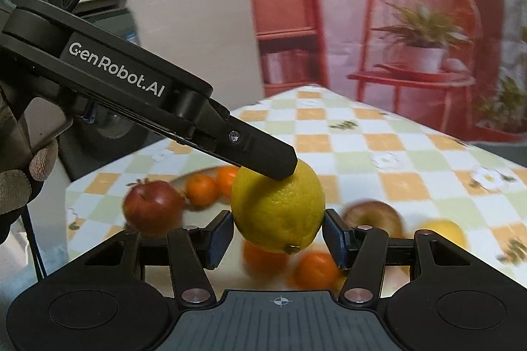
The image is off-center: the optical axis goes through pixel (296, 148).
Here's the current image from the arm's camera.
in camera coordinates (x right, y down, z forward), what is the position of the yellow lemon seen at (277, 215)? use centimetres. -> (0.0, 3.1, 12.8)
